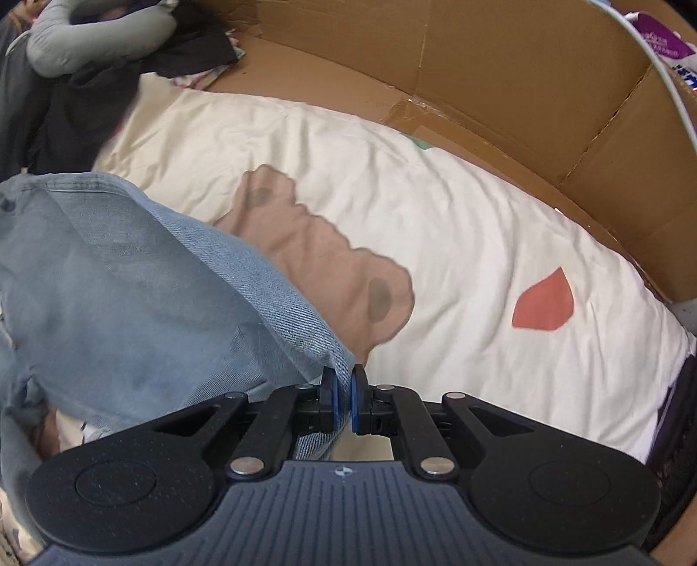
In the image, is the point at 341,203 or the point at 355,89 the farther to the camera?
the point at 355,89

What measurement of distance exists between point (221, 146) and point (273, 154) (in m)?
0.069

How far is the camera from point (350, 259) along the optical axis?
0.924 feet

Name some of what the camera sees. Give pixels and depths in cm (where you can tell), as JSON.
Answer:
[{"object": "cardboard wall", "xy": [500, 73], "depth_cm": 23.7}, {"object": "cream bear-print quilt", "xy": [458, 243], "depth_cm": 28.0}, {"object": "trousers", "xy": [144, 283]}]

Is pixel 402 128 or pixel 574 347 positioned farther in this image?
pixel 402 128

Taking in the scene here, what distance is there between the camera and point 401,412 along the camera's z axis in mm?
84

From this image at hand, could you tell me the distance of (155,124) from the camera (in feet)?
1.038

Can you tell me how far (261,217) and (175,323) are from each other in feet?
0.411

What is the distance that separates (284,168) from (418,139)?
145mm

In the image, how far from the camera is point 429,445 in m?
0.065

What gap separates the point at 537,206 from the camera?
11.13 inches

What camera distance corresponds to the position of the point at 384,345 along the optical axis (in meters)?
0.265

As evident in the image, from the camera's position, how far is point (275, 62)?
1.237 ft

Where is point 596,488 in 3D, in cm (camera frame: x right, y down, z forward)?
(4.9, 3.7, 4.1)

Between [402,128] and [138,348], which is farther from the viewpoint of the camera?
[402,128]

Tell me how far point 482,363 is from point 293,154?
10.55 inches

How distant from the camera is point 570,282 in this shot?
264 mm

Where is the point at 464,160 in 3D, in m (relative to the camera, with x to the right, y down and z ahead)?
(0.125, -0.146, 0.307)
